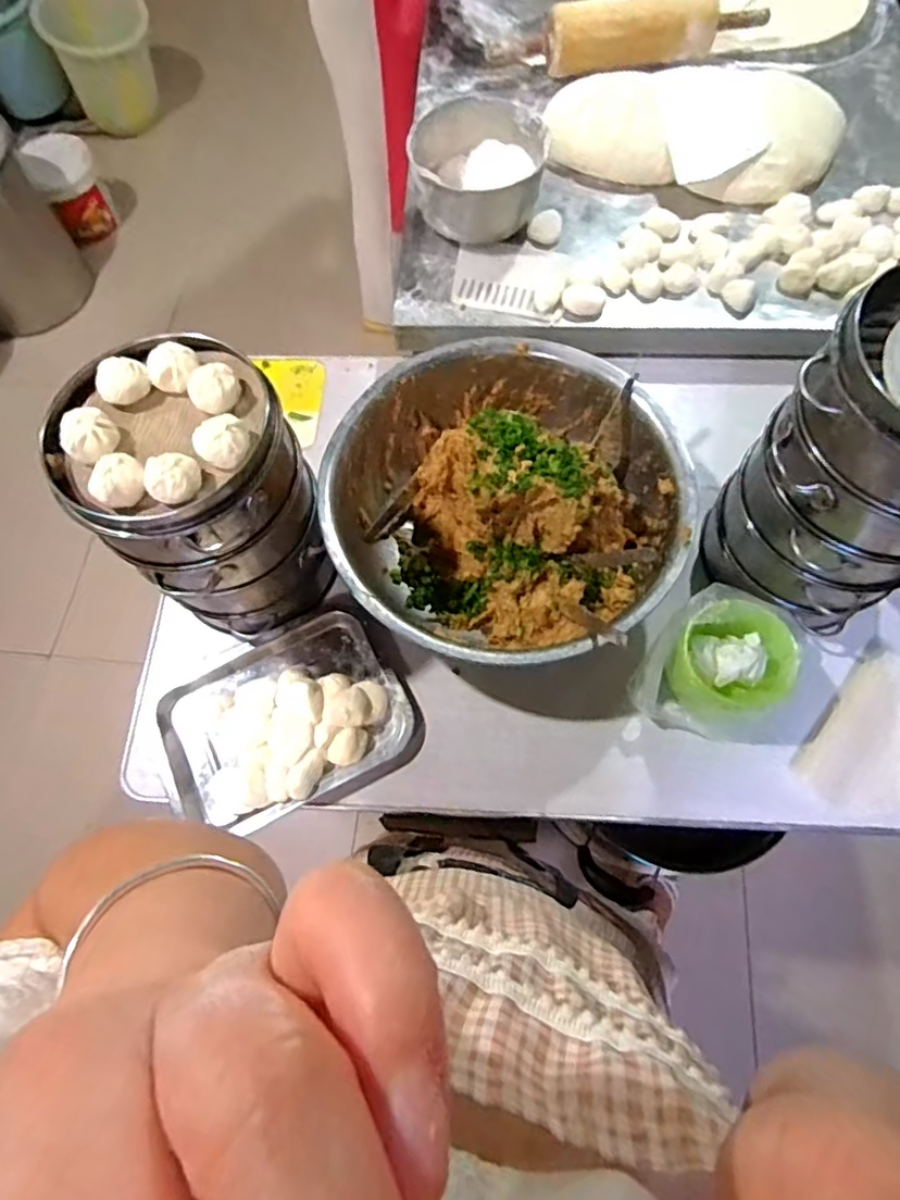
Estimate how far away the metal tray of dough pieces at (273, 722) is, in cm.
65.7
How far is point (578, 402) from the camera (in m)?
0.625
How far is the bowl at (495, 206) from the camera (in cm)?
82.2
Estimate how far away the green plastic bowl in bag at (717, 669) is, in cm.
63.3
